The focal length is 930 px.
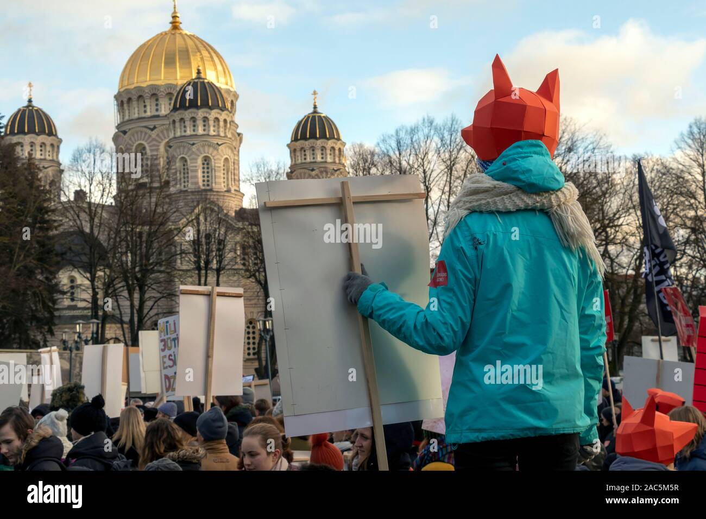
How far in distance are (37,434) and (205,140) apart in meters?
70.0

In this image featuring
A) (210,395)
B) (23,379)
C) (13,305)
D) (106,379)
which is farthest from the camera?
(13,305)

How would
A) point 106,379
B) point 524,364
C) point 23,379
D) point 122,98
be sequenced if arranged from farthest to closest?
1. point 122,98
2. point 106,379
3. point 23,379
4. point 524,364

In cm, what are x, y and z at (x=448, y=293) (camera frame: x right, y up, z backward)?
(31, -11, -305)

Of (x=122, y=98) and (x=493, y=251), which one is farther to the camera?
(x=122, y=98)

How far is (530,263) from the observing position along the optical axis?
3.10m

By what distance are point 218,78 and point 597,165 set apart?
154 ft

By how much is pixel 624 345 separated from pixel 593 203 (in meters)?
6.80

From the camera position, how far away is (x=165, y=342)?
11.7 meters

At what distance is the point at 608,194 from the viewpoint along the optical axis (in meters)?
38.4

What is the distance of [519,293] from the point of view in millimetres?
3041

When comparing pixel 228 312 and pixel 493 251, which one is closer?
pixel 493 251

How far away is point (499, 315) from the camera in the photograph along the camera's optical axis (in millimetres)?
3020

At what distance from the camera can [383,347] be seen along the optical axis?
382cm

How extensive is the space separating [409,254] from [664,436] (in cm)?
133

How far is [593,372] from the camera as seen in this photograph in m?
3.23

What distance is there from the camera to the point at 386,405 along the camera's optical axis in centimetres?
385

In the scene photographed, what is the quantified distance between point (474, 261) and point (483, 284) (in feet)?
0.26

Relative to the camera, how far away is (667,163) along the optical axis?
139 ft

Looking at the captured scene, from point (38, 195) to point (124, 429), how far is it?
118 feet

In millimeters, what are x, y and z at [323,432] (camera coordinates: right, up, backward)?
(-117, -699, -3768)

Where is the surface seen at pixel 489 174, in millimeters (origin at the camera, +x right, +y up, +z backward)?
(470, 293, -3221)

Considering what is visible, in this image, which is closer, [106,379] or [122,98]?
[106,379]
